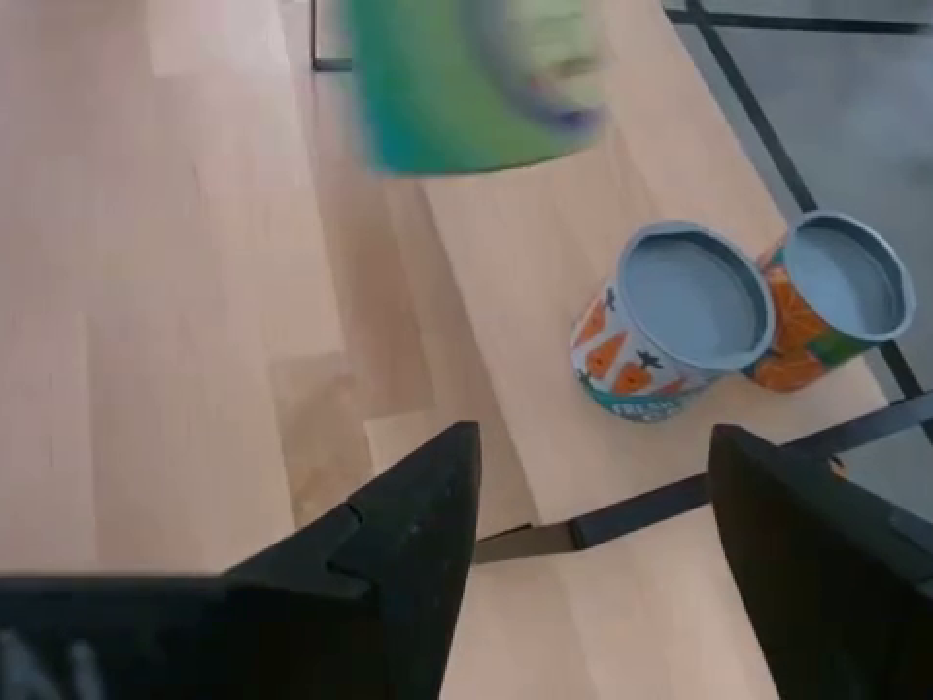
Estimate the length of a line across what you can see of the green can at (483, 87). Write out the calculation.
Real span: about 5.8 cm
Edges: (358, 87), (597, 87)
Apparent span = 597 - 358 = 239 px
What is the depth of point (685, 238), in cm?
25.2
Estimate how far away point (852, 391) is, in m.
0.312
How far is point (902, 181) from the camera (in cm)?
212.3
